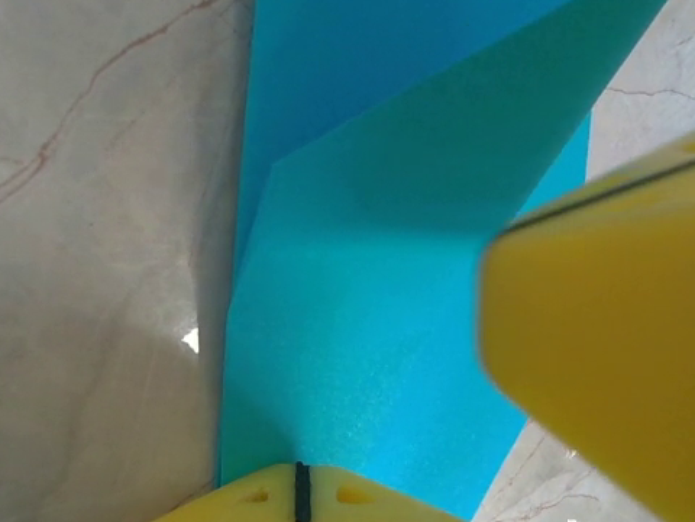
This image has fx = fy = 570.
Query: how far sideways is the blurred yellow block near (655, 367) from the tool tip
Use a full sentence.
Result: The TCP must translate sideways to align with the blurred yellow block near (655, 367), by 26 millimeters to the right.
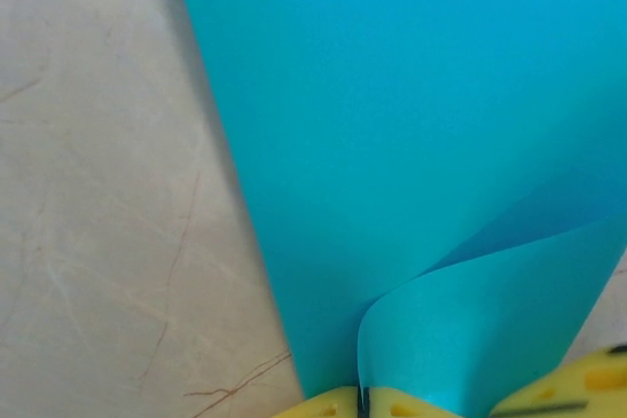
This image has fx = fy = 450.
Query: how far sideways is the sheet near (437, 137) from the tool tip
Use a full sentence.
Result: The TCP must translate sideways to align with the sheet near (437, 137), by 14 millimeters to the right.
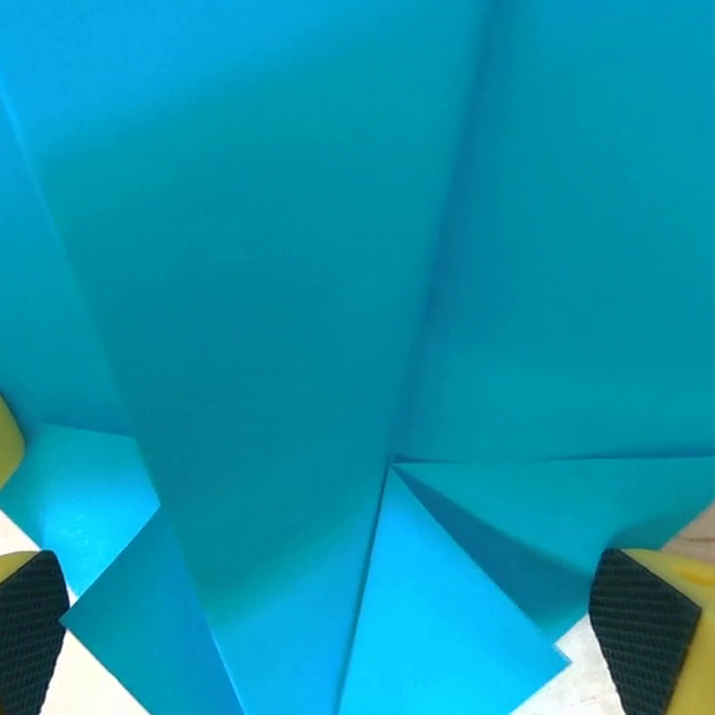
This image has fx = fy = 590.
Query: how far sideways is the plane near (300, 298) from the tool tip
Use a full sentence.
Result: The TCP must translate sideways to align with the plane near (300, 298), by 5 millimeters to the left.
